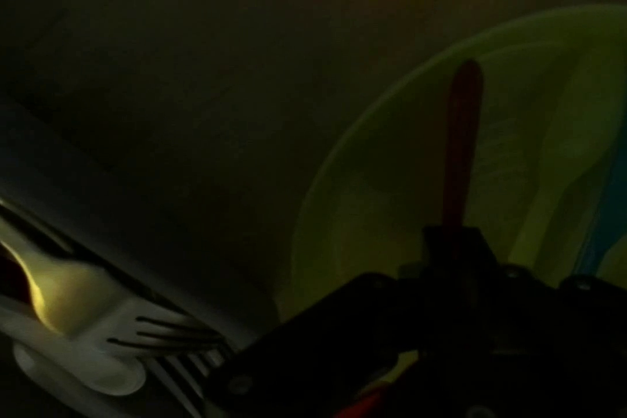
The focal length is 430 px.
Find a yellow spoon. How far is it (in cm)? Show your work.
Pixel: (586, 119)
Edge pixels: (541, 147), (592, 166)
Size in the image = √((592 − 541)² + (166 − 147)²) = 54 px
Actual size ≈ 2.1 cm
Distance = focal length × actual size / size in the image = 430 × 2.1 / 54 = 16.7 cm
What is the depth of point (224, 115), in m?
0.137
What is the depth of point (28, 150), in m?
0.102
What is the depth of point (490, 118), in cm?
15.5
